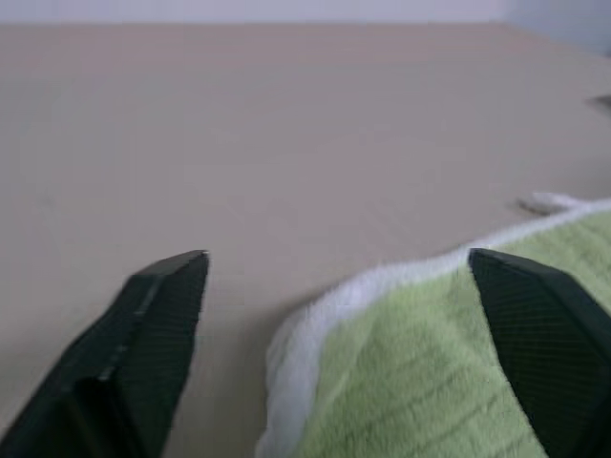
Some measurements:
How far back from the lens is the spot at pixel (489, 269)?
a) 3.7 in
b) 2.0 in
a
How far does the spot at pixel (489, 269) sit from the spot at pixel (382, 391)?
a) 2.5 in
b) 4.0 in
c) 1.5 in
a
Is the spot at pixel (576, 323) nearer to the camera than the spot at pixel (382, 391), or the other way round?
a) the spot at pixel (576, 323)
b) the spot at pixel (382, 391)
a
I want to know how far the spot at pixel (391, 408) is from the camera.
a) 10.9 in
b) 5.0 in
b
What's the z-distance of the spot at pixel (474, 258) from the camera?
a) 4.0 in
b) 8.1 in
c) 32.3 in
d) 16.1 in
a
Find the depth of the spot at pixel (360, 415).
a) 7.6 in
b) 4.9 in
b
